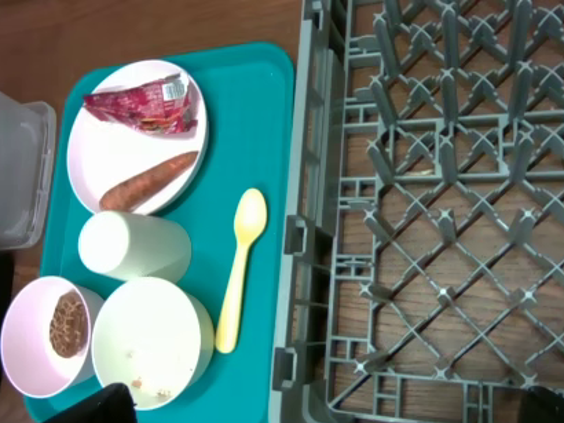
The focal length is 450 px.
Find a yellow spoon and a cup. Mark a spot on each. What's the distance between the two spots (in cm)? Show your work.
Yellow spoon: pixel (251, 219), depth ≈ 43.8 cm
Cup: pixel (134, 245), depth ≈ 39.2 cm
Offset across the image ≈ 9.9 cm
Depth offset = 43.8 − 39.2 = 4.6 cm
Total distance = √(offset across the image² + depth offset²) = √(9.9² + 4.6²) = 10.9 cm
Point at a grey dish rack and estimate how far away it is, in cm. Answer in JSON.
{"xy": [546, 143], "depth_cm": 35.3}
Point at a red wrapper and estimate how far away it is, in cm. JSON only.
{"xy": [150, 108], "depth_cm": 47.6}
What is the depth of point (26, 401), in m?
0.485
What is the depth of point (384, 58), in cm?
39.4
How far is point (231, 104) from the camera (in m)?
0.483
